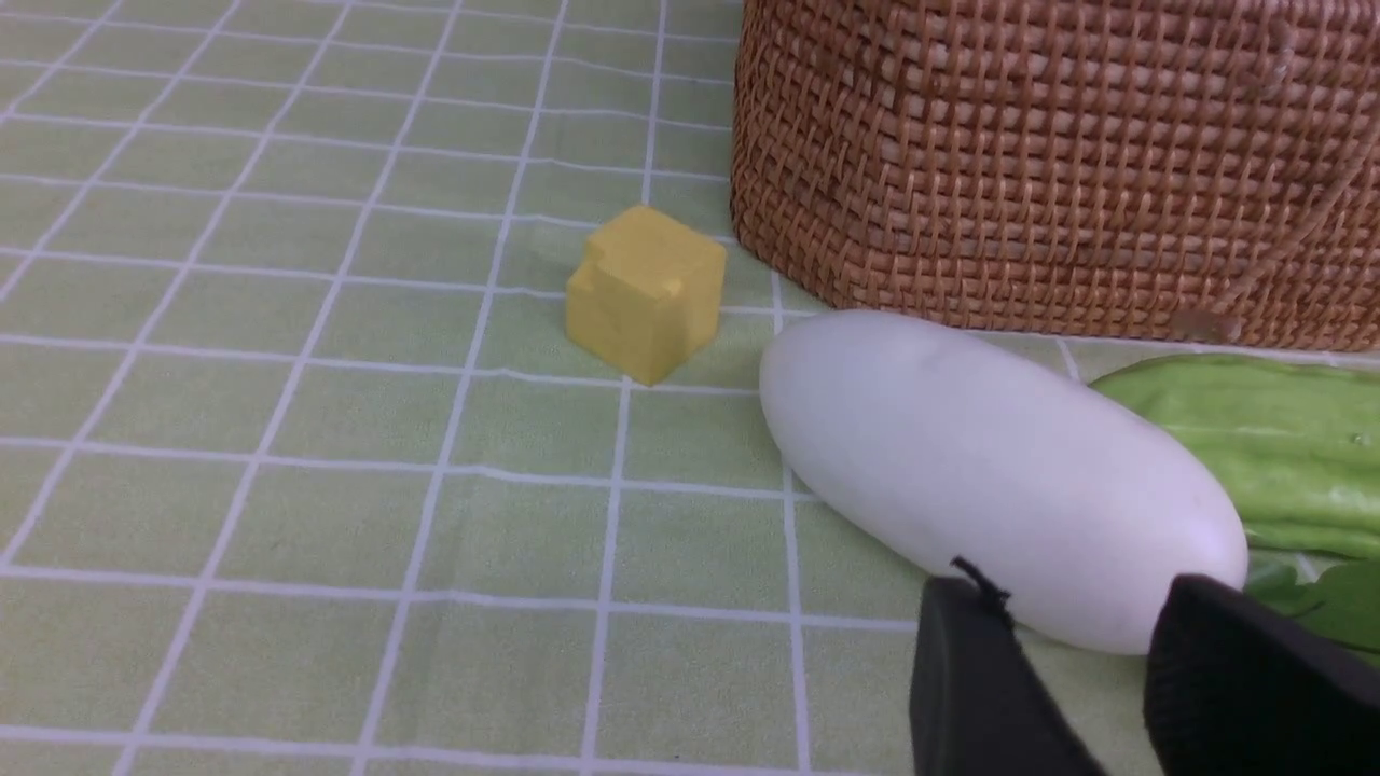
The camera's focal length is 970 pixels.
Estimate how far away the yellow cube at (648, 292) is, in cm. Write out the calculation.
Real size: about 4.6 cm
Endpoints: (610, 364), (684, 225)
Size in the image = sqrt((684 - 610)^2 + (364 - 225)^2) = 157 px
Depth = focal length * real size / size in the image = 970 * 4.6 / 157 = 28.4 cm
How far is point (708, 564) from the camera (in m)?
0.246
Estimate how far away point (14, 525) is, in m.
0.237
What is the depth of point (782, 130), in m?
0.303
